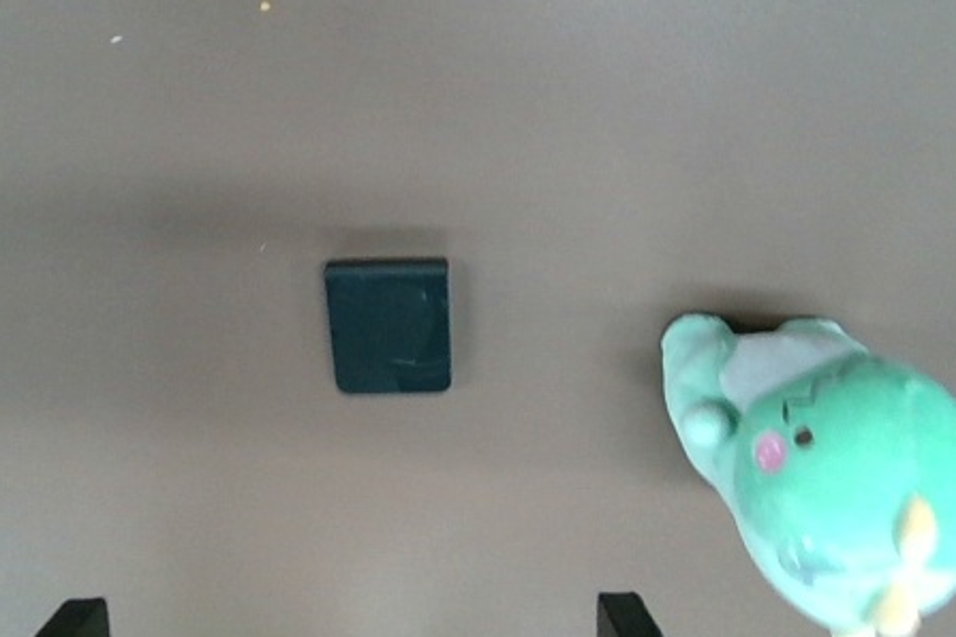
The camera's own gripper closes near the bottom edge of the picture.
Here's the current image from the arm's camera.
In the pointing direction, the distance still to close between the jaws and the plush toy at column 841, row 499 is sixteen centimetres.
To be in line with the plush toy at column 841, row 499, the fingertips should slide nineteen centimetres to the right.
